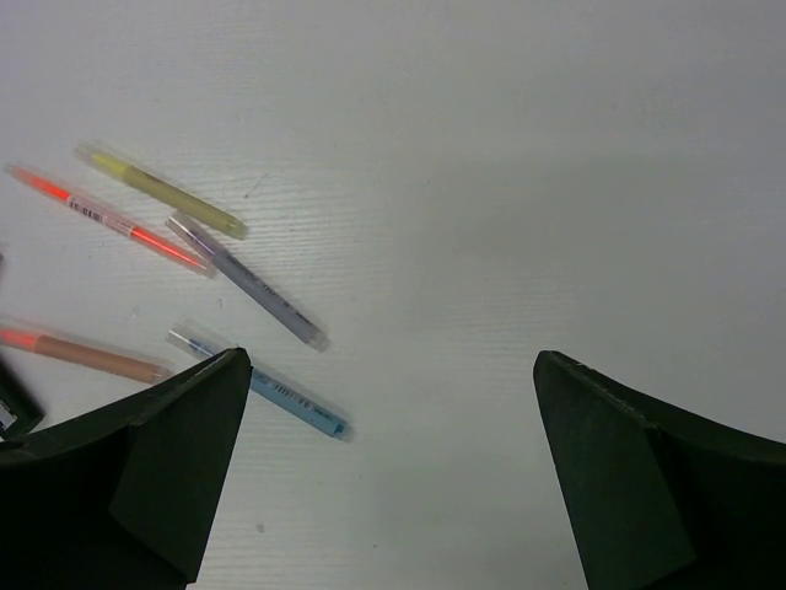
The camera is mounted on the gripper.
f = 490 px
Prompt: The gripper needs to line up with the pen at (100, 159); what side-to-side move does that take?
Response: From here, 0.186 metres to the left.

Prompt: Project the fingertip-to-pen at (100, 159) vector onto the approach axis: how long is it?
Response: Looks like 0.182 metres.

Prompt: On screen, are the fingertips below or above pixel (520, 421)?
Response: In the picture, the fingertips are above pixel (520, 421).

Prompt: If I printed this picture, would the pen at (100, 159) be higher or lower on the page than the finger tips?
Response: The pen at (100, 159) is higher in the picture.

